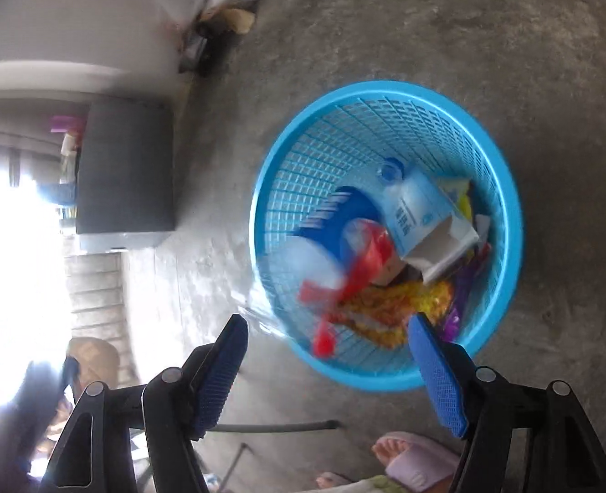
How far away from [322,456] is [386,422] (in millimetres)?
234

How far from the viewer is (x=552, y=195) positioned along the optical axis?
23.7 cm

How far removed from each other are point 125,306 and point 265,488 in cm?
181.6

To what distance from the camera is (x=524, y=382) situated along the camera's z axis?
10.34 inches

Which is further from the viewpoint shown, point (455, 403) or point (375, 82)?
point (375, 82)

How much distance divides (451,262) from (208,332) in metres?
0.791

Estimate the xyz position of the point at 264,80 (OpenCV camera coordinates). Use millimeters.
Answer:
(-103, -405, 601)

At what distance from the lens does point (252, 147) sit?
631 millimetres

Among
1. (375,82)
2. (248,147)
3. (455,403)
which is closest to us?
(455,403)

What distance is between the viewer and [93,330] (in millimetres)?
1815

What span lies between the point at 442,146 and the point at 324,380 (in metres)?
0.467

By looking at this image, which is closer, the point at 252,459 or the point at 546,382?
the point at 546,382

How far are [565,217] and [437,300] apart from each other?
22.1 centimetres

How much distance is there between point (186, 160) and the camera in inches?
35.57

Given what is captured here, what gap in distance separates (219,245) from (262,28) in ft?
2.074

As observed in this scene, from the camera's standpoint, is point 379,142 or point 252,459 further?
point 252,459

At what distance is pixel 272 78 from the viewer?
580 millimetres

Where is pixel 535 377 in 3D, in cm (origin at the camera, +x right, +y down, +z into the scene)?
(31.0, 17.9, 25.1)

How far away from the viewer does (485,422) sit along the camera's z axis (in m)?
0.048

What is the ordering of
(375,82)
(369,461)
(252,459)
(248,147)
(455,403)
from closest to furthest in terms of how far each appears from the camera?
(455,403) → (375,82) → (369,461) → (248,147) → (252,459)

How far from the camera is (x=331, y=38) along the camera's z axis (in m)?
0.456

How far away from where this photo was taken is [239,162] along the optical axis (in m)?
0.668

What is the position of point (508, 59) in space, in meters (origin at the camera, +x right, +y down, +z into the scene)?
(0.276, -0.266, 0.245)
